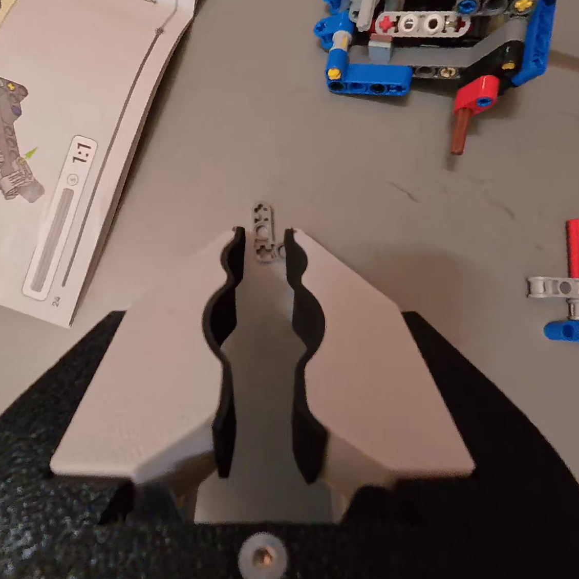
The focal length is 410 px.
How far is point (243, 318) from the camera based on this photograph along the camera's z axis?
0.519 feet

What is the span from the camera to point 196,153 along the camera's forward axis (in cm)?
16.1

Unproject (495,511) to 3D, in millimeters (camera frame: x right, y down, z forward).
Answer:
(29, 31, 62)

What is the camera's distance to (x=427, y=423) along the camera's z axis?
0.242 feet

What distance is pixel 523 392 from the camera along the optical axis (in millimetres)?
165

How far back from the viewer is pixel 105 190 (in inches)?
5.89

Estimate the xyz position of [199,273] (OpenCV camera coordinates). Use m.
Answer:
(-0.025, -0.005, 0.109)

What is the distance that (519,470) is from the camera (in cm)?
6.7

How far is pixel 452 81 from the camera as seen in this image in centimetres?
17.2

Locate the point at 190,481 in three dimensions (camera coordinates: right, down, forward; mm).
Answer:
(-18, 33, 71)

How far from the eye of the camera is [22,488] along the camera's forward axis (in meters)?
0.06

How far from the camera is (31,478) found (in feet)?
0.20
